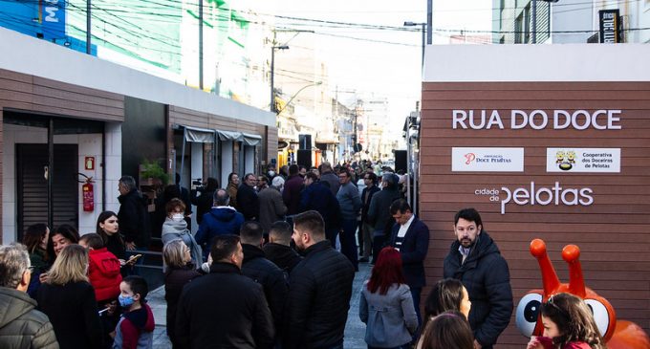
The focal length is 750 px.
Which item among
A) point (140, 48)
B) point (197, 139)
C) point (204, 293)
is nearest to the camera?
point (204, 293)

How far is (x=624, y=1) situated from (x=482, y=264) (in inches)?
615

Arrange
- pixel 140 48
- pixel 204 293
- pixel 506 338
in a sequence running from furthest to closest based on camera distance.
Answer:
pixel 140 48 → pixel 506 338 → pixel 204 293

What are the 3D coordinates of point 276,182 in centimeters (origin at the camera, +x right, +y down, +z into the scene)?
(-103, 16, 1616)

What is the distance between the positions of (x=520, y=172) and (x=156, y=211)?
7122 millimetres

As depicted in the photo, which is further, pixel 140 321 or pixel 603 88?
pixel 603 88

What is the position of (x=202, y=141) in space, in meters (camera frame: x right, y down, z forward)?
(-2.94, -0.78, 18.03)

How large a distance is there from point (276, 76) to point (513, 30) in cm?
4613

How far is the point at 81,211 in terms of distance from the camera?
12.9 metres

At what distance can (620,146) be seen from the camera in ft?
26.2

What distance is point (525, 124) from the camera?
808cm

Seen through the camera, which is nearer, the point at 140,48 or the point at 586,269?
the point at 586,269

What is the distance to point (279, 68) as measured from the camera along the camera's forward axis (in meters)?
75.2

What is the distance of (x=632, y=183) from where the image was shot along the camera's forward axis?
26.2 ft

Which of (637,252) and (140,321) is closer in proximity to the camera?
(140,321)

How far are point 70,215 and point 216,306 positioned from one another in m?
8.77

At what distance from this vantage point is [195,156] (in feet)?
61.8

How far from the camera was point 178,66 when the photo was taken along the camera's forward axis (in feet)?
116

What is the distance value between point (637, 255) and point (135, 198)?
6199 millimetres

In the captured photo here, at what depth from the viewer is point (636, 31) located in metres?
18.0

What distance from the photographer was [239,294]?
16.2 feet

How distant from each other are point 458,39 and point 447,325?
6640cm

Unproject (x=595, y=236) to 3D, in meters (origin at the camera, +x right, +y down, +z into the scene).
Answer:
(2.88, 0.66, 8.04)
